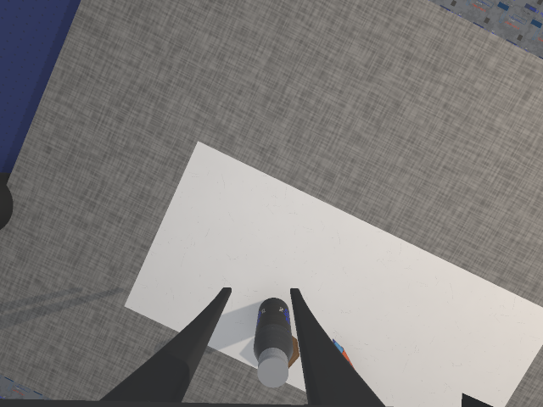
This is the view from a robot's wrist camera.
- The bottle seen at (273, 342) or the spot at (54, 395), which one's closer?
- The closer one is the bottle seen at (273, 342).
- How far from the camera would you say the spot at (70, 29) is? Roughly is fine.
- Its depth is about 11 inches.
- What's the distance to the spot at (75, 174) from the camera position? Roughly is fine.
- 11 inches, roughly.
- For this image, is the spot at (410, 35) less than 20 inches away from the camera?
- Yes
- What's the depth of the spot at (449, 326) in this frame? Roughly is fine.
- The camera is 11 inches from the spot at (449, 326).
